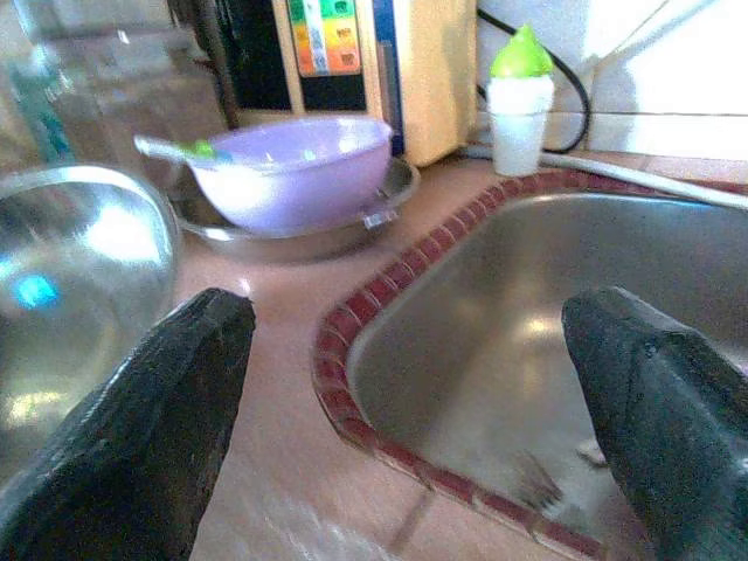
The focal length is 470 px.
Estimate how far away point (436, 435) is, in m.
0.355
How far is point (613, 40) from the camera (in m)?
0.404
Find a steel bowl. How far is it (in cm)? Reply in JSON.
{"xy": [89, 234], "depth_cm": 21.5}
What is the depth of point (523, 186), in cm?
39.6
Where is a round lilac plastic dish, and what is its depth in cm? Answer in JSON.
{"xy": [302, 174], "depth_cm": 27.7}
